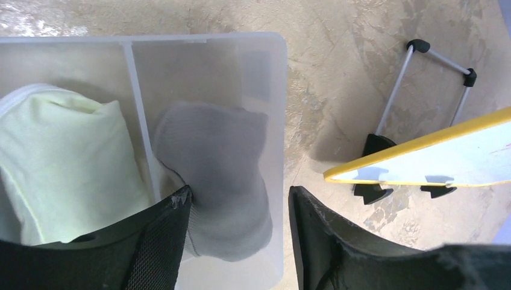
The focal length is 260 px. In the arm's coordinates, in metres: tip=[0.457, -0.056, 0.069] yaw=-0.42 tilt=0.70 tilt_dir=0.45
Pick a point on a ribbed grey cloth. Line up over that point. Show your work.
Ribbed grey cloth: pixel (208, 138)
Where the gripper would land: (238, 184)
Gap right in the image ≈ -0.015 m
Gap up in the image ≈ 0.028 m
Image right, in the arm's axes = (cos(yaw), sin(yaw)) = (cos(-0.42), sin(-0.42)) = (0.913, -0.408)
Image up, in the arm's axes = (-sin(yaw), cos(yaw)) = (0.408, 0.913)
Move = gap right · image right + gap up · image up = -0.015 · (0.913, -0.408) + 0.028 · (0.408, 0.913) = (-0.002, 0.032) m
New position = tip + move = (0.457, -0.056) + (-0.002, 0.032) = (0.455, -0.024) m
Length of the move = √((-0.002)² + 0.032²) = 0.032 m
Lined up already (within 0.02 m)? 0.032 ≥ 0.02, so no
